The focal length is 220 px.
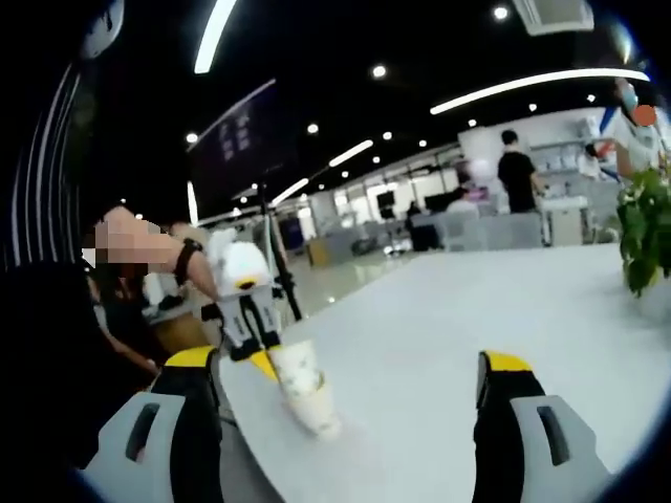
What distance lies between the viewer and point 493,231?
3.230 feet

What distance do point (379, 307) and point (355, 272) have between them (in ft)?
12.788

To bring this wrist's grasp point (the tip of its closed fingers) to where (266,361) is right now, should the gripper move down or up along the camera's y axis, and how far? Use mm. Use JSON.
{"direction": "down", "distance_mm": 85}

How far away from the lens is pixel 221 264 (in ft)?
0.765

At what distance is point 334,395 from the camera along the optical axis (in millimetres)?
369

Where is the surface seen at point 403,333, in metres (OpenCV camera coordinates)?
(0.143, 0.202, 0.536)

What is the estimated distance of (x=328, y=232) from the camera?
5.651 m

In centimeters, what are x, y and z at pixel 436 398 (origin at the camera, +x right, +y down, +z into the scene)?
(14.8, 23.8, 29.2)

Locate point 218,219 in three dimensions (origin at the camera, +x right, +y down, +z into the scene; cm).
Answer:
(-352.9, -98.2, 531.6)

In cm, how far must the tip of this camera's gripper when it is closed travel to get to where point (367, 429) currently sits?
25.9

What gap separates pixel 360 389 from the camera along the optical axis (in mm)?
372

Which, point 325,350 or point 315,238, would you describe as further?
point 315,238

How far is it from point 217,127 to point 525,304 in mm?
1216

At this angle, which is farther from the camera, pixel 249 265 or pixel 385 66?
pixel 385 66

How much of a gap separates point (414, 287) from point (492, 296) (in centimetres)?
32.3

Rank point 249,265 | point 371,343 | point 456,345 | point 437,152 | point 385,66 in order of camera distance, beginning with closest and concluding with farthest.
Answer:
1. point 249,265
2. point 456,345
3. point 371,343
4. point 385,66
5. point 437,152

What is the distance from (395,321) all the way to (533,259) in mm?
663

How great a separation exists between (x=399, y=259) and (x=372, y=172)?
245.4cm

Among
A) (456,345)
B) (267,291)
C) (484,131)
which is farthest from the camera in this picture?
(484,131)

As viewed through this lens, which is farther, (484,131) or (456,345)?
(484,131)

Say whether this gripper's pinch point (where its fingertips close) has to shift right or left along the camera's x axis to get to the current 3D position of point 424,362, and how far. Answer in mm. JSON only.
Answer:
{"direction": "right", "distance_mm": 146}

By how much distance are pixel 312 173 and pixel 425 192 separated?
9.615 ft

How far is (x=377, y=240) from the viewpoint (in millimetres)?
5792

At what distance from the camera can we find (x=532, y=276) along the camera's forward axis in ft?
1.861

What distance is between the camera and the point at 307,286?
14.657 ft

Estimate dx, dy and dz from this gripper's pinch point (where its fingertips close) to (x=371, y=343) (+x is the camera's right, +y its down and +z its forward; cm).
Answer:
(5.0, 16.8, 40.5)

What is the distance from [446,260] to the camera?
3.520 ft
